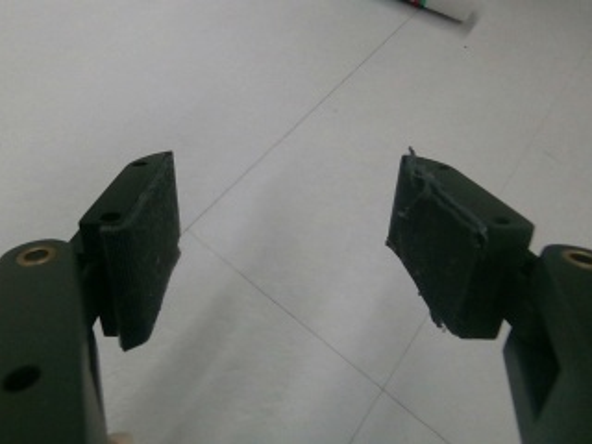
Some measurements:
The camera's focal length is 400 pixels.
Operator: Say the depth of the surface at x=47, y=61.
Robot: About 186 mm.
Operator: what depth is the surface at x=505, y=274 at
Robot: About 84 mm.
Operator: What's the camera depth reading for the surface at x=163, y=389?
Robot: About 128 mm.
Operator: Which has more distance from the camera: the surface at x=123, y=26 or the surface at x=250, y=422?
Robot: The surface at x=123, y=26.
